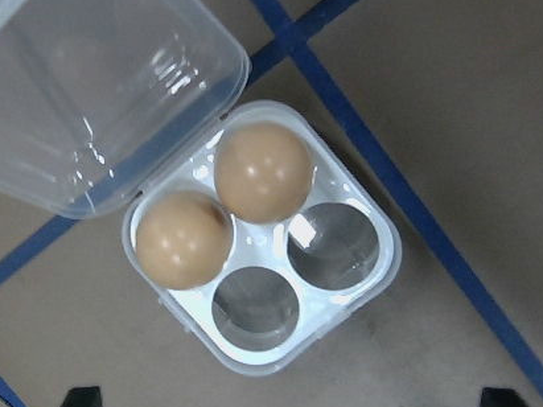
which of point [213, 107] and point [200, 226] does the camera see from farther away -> point [213, 107]
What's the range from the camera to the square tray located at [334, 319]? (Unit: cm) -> 27.5 cm
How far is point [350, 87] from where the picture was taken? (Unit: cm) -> 28.8 cm
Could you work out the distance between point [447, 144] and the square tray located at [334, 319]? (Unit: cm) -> 9.7 cm
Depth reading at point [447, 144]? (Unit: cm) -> 29.2 cm
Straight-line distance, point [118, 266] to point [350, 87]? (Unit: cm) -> 14.5 cm
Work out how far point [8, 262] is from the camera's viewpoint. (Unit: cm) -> 31.1 cm
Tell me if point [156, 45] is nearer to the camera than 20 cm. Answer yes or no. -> no
